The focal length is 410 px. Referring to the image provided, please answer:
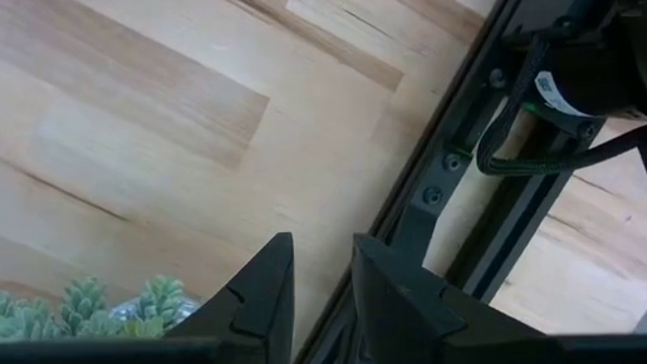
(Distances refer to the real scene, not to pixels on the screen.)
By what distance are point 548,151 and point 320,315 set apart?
0.156 m

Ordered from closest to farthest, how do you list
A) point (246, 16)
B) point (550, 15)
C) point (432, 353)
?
point (432, 353)
point (550, 15)
point (246, 16)

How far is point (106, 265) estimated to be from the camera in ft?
0.737

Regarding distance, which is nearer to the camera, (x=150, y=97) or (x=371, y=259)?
(x=371, y=259)

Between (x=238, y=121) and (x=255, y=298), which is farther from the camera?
(x=238, y=121)

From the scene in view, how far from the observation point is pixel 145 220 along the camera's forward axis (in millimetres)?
222

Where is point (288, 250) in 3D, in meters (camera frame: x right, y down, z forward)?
(-0.008, 0.016, 0.093)

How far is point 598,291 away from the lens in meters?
0.268

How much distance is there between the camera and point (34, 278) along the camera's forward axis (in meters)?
0.221

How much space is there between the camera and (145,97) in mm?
208

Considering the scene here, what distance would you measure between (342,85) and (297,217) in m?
0.077

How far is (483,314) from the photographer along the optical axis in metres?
0.068

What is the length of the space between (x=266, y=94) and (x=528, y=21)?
0.122 m

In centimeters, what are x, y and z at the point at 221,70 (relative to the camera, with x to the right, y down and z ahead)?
(-5.3, -5.8, 21.0)

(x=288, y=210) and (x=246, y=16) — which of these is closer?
(x=246, y=16)

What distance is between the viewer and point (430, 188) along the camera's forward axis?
20.6 centimetres

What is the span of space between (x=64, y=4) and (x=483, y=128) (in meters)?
0.218

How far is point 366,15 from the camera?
8.39 inches

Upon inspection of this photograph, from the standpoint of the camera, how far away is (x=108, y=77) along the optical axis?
0.203m

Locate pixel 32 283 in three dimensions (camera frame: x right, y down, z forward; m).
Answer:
(-0.167, 0.058, 0.222)

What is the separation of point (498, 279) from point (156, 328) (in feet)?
0.593

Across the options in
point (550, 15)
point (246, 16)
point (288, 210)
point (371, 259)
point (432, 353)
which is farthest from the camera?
point (288, 210)

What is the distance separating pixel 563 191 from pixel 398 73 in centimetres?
12.1
